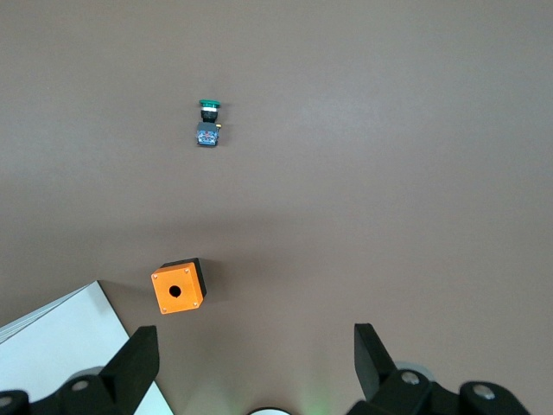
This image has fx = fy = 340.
### Jaw opening for the orange box at <179, 285> (cm)?
8.9 cm, roughly.

### What's the depth to the orange box at <179, 285> (cm)?
59.6 cm, roughly.

